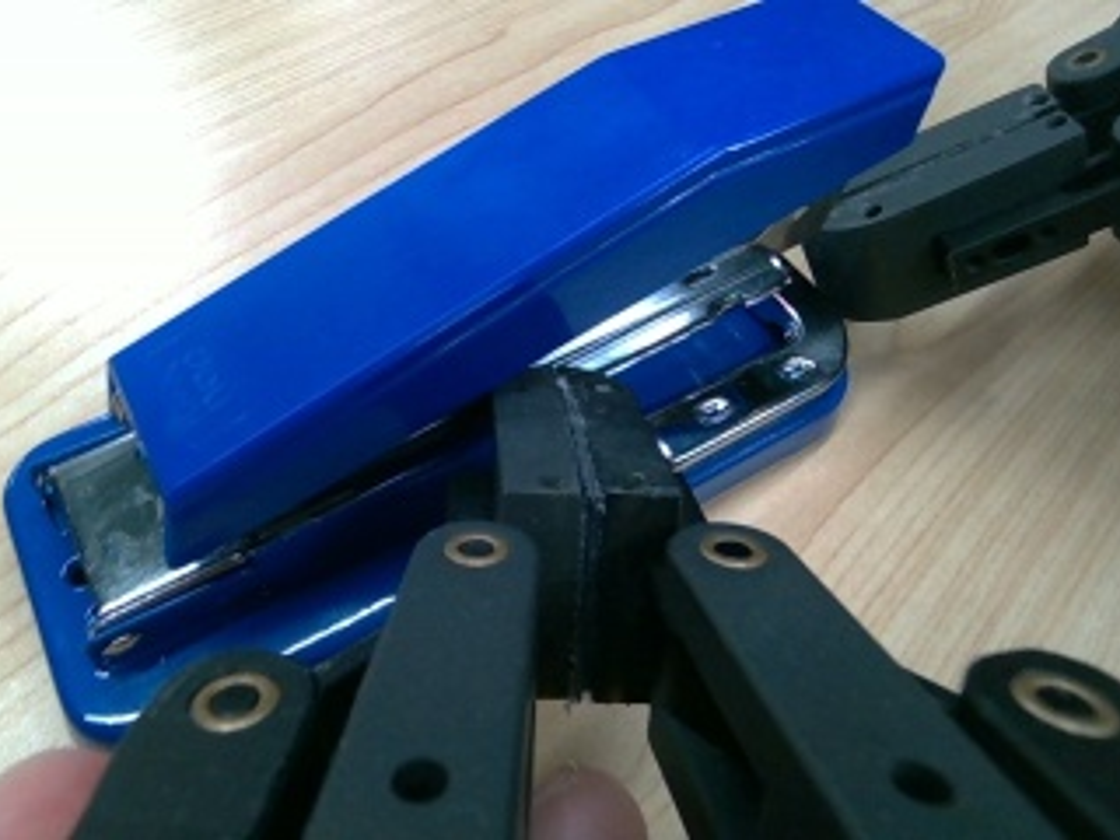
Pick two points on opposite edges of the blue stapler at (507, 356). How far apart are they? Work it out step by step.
Actual size ≈ 13.0 cm
Endpoints: (37, 613), (913, 135)
Apparent size = √((913 - 37)² + (613 - 135)²) = 998 px
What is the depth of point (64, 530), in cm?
10.1
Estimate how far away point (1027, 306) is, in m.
0.159
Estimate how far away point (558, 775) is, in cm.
9.7
